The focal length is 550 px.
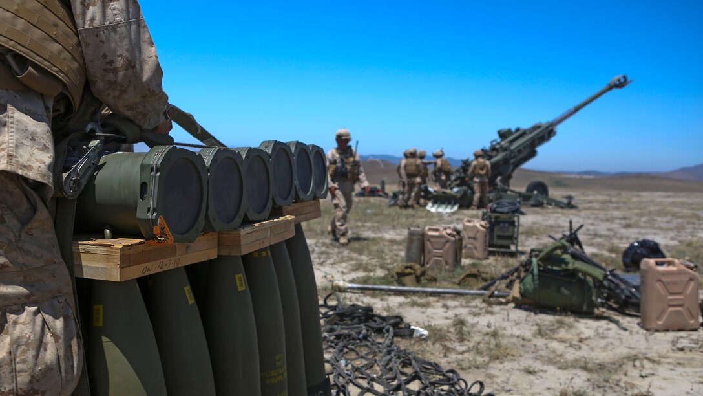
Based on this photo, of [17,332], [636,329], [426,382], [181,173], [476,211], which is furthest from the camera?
[476,211]

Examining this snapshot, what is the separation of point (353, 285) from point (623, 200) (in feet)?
61.4

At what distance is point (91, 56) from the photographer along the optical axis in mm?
1908

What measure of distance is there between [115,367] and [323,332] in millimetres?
3026

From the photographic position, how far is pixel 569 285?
17.8ft

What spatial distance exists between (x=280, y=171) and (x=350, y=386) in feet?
5.88

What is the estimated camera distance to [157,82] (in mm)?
2084

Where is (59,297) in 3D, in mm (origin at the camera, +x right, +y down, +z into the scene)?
(-907, 308, 1701)

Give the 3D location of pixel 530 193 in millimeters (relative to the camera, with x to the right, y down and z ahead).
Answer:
(5751, -135, 17609)

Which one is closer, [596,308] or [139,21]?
[139,21]

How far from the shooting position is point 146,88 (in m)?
2.05

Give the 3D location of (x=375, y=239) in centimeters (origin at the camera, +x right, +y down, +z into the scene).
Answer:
(45, 75, 1005)

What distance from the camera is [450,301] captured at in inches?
234

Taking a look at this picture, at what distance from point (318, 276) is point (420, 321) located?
215cm

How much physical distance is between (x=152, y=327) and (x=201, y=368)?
0.25 metres

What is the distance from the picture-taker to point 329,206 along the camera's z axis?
16.4 m

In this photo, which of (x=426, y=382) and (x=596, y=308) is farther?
(x=596, y=308)

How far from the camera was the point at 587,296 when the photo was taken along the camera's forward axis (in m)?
5.38

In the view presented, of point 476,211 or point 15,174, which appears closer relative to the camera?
point 15,174

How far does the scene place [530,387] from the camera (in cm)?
387

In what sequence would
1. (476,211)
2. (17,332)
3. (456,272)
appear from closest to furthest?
1. (17,332)
2. (456,272)
3. (476,211)

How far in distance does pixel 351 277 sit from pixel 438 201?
9410 millimetres

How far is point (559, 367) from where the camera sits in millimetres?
4219
